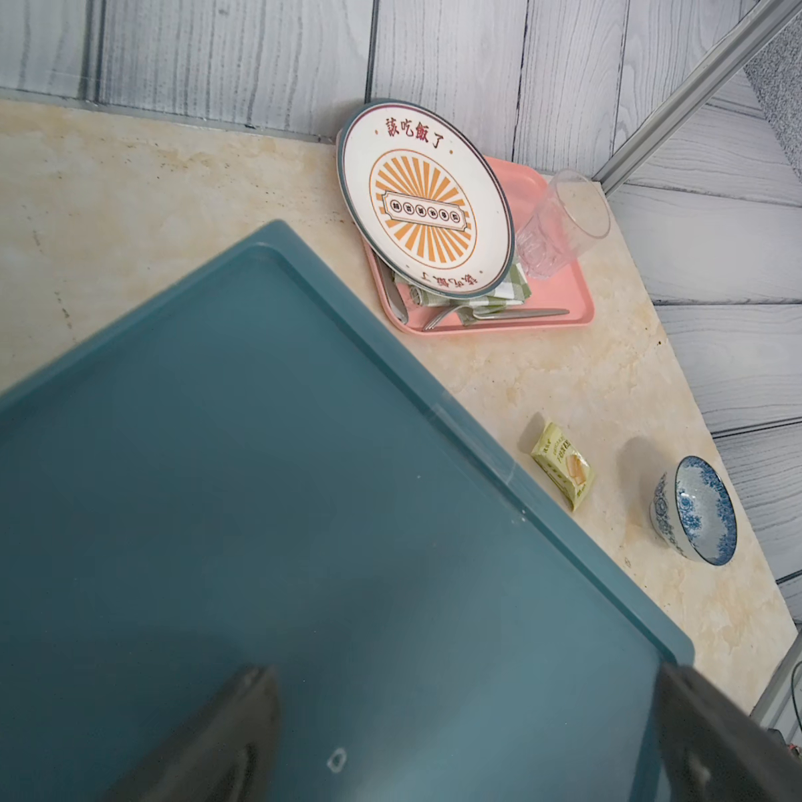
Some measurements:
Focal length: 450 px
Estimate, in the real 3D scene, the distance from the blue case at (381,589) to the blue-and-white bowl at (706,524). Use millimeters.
roughly 539 millimeters
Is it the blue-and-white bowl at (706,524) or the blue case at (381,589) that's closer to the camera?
the blue case
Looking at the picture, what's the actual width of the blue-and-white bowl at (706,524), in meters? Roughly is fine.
roughly 0.12 meters
